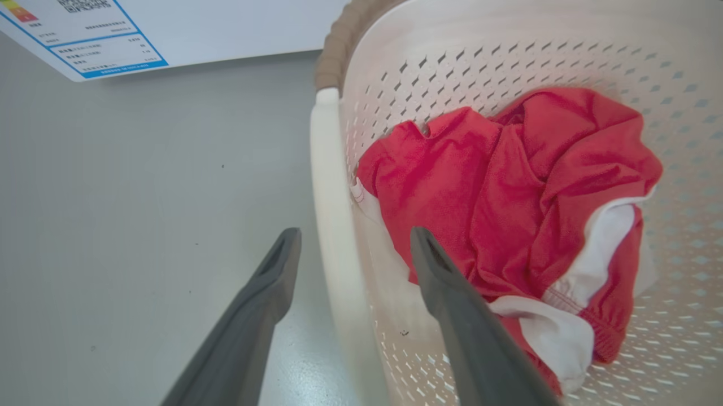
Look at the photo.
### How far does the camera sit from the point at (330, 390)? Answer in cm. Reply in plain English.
Maybe 22.6 cm.

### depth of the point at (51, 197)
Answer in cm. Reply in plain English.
It's 21.5 cm away.

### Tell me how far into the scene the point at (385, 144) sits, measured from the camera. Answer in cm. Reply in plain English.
About 19.1 cm from the camera.

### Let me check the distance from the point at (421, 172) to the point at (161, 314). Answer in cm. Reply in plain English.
Close to 23.2 cm.

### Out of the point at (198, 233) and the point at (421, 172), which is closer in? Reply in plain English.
The point at (421, 172), it seems.

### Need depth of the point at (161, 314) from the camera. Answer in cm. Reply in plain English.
Its depth is about 21.9 cm.

